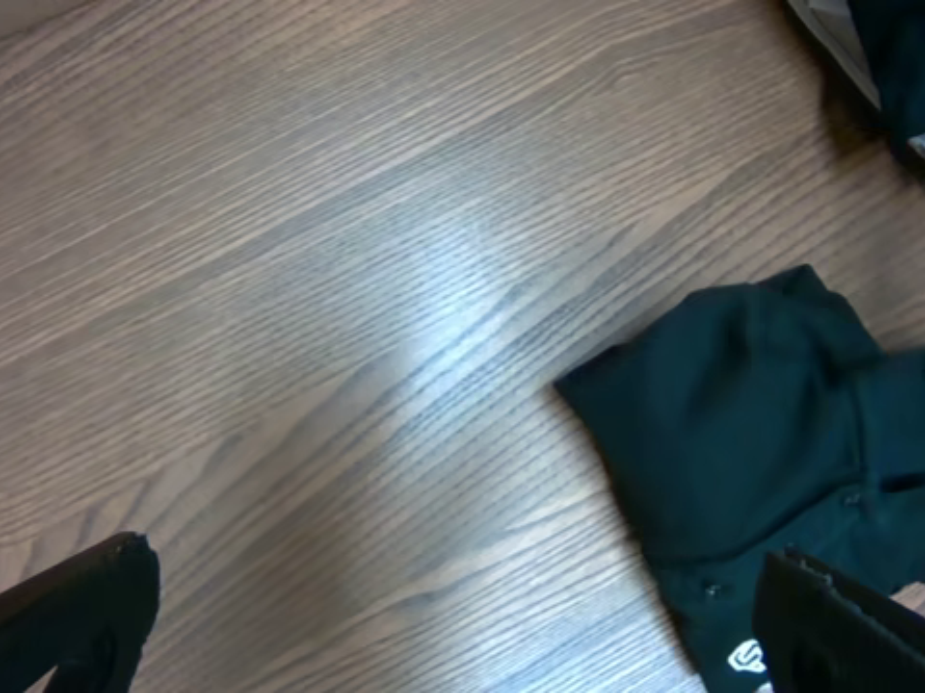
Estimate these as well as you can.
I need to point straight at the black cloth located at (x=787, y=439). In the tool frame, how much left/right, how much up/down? The alignment correction needed for the black cloth located at (x=787, y=439) in the gripper frame is 16.9 centimeters right and 11.3 centimeters down.
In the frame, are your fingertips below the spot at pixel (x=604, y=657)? No.
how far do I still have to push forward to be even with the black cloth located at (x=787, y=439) That'd be 19.9 centimeters.
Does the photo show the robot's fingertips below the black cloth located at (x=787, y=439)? Yes.
